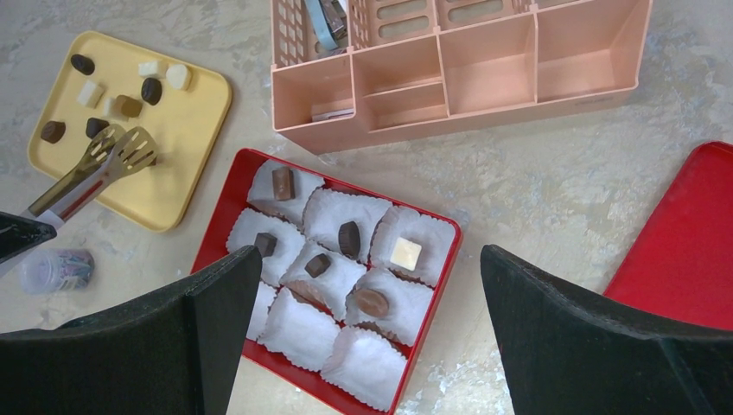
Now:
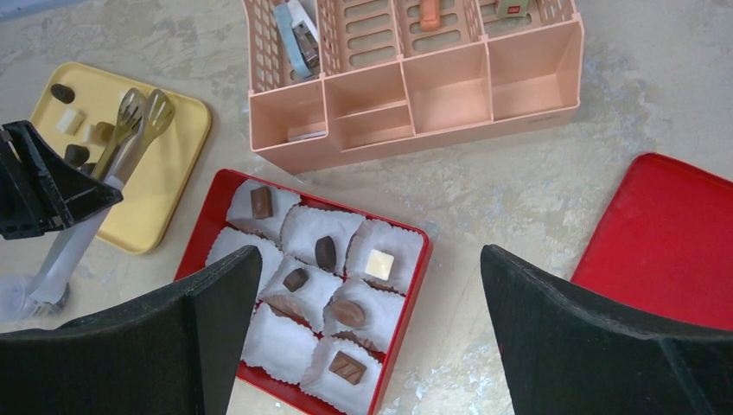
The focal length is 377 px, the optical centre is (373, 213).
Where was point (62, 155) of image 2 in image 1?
[83, 129]
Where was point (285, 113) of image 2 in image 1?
[309, 89]
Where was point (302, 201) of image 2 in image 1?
[326, 184]
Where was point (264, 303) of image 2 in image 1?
[285, 288]
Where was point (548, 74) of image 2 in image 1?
[600, 50]
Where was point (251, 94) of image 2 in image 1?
[273, 69]
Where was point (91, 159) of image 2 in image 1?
[111, 134]
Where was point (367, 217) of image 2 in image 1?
[394, 203]
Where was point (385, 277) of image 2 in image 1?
[411, 268]
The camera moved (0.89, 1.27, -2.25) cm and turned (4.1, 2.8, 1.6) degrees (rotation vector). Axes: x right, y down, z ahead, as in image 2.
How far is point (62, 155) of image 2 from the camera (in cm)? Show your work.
Match in image 1: (83, 129)
Lens distortion: small
Without the rotation = (83, 129) rotated by (-4.1, -2.8, -1.6) degrees = (55, 163)
Parallax in y = 163 - 155 = 8 px, too small to triangulate
Depth ≈ 55.1 cm
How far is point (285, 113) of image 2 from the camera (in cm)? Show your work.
Match in image 1: (309, 89)
Lens distortion: small
Without the rotation = (309, 89) rotated by (-4.1, -2.8, -1.6) degrees = (288, 119)
Parallax in y = 119 - 113 = 6 px, too small to triangulate
Depth ≈ 43.3 cm
